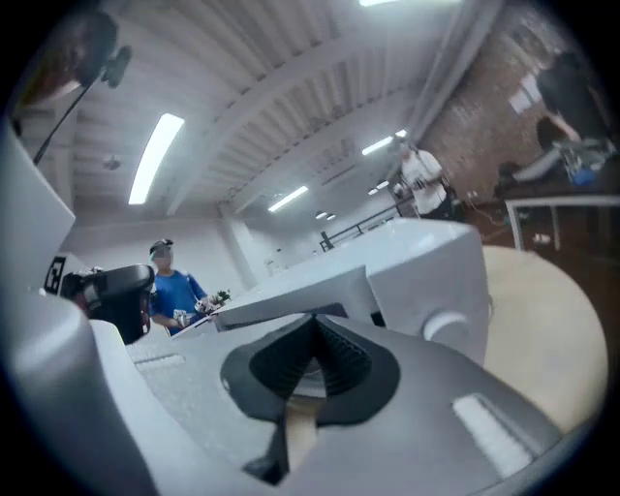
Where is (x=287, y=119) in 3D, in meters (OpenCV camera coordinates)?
(-0.396, -1.865, 1.768)

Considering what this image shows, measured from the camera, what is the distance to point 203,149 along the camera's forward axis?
4.452 ft

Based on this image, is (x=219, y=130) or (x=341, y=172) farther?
(x=341, y=172)

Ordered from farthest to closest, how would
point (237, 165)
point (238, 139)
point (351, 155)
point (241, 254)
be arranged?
point (351, 155), point (241, 254), point (237, 165), point (238, 139)

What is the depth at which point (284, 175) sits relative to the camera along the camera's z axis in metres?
2.754

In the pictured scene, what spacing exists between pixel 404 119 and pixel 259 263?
16.437 ft

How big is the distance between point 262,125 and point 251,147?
1.425 feet

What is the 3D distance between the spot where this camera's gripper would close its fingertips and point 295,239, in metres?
4.381

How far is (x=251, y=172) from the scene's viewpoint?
2606mm

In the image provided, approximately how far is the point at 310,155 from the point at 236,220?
2.174 m

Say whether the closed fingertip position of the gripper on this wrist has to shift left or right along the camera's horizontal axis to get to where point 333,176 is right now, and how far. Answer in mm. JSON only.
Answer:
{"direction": "right", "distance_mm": 594}

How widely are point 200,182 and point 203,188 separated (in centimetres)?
19.9

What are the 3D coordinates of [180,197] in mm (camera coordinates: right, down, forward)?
(-1999, -720, 1694)

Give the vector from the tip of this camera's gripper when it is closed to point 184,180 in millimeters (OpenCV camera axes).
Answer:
(-1784, -946, 1435)

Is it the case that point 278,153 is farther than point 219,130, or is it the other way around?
point 278,153

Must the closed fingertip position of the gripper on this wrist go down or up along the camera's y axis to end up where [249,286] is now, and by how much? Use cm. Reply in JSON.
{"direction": "down", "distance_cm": 86.6}

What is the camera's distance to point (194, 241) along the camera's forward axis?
2.262 m

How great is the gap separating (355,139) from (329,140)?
4.062 ft

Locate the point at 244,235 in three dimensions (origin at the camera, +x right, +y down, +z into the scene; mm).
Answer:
(-1613, -214, 3220)

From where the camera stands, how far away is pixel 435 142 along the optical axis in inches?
96.15

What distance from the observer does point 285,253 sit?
14.358 ft

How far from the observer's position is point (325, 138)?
2284mm

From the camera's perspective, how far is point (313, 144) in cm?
236.7

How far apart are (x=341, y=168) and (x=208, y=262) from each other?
4.105m

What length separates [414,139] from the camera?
3.059 metres

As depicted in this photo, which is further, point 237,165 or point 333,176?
point 333,176

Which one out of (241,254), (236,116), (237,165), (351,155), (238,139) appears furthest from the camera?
(351,155)
